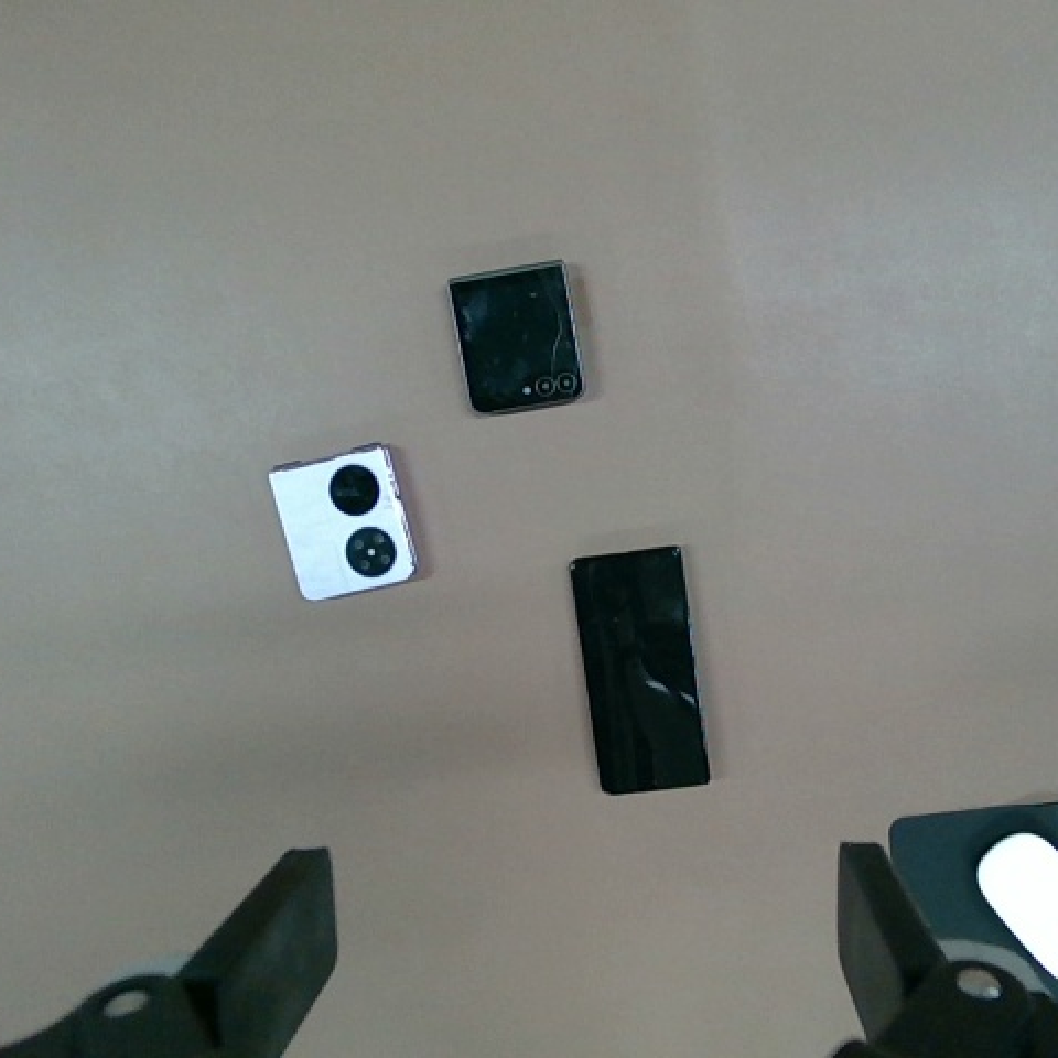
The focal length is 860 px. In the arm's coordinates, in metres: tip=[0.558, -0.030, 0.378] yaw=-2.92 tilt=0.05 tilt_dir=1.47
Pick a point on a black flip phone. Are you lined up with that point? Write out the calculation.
Black flip phone: pixel (629, 596)
Where the gripper would land: (637, 555)
Offset right in the image ≈ -0.007 m
Offset up in the image ≈ -0.026 m
Image right, in the arm's axes = (cos(yaw), sin(yaw)) = (cos(-2.92), sin(-2.92)) = (-0.976, -0.220)
Image up, in the arm's axes = (-sin(yaw), cos(yaw)) = (0.220, -0.976)
Move = offset right × image right + offset up × image up = -0.007 × (-0.976, -0.220) + (-0.026) × (0.220, -0.976) = (0.001, 0.027) m
Target = tip + move = (0.558, -0.030) + (0.001, 0.027) = (0.559, -0.003) m
Length of the move = √(0.001² + 0.027²) = 0.027 m
Lined up (within 0.02 m)? 0.027 ≥ 0.02, so no
